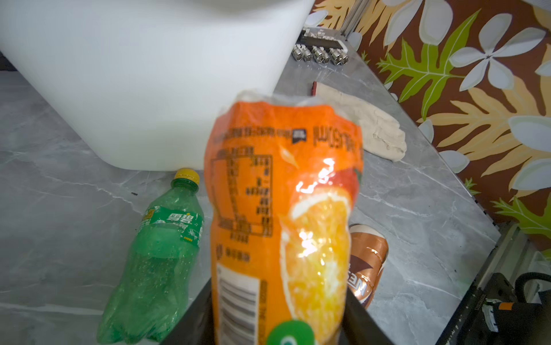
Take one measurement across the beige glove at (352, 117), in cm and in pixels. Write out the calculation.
Physical span ≈ 24.6 cm
Endpoints: (312, 92), (406, 150)
Span in the image = √((406 − 312)² + (150 − 92)²) = 110 px
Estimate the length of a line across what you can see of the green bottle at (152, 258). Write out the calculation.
Physical span ≈ 5.9 cm
Endpoints: (129, 249), (189, 274)
Span in the image = √((189 − 129)² + (274 − 249)²) = 65 px
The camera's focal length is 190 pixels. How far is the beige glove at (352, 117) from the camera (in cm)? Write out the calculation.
Depth = focal length × physical span / span in the image = 190 × 24.6 / 110 = 42.5 cm
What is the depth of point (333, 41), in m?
0.57
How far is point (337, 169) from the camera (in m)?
0.06
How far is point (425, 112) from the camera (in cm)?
58.9
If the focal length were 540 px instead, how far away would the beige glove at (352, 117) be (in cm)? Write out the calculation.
Depth = focal length × physical span / span in the image = 540 × 24.6 / 110 = 120.8 cm
